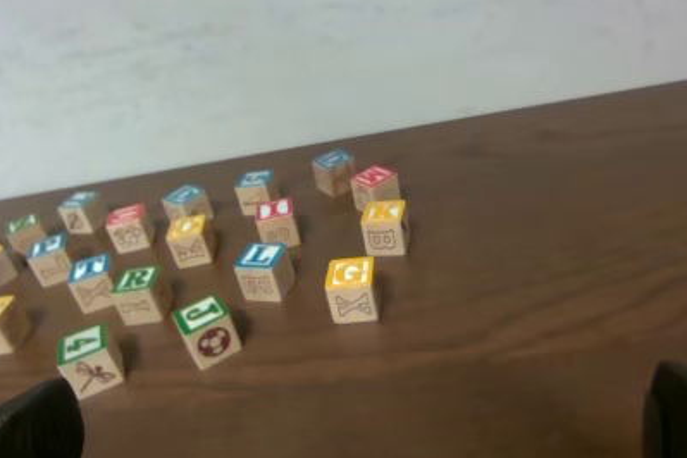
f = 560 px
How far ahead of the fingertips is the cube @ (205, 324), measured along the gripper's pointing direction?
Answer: 8.3 inches.
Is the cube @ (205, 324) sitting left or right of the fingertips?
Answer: Left.
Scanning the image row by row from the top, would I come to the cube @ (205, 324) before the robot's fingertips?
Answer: Yes.
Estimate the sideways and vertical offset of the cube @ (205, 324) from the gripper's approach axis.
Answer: Left: 3.5 inches, then down: 5.1 inches.
